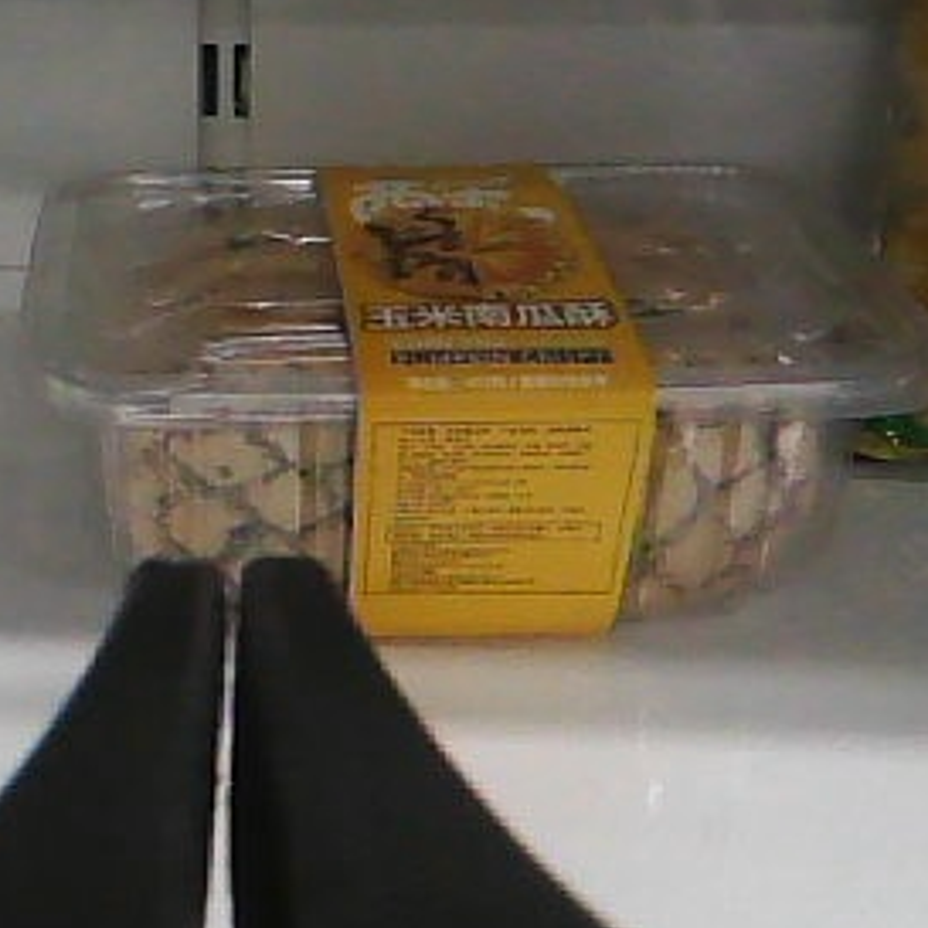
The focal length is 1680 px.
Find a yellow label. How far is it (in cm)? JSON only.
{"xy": [501, 368], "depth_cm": 42.6}
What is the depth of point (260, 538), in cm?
45.4
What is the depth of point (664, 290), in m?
0.473
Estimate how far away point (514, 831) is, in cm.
39.5
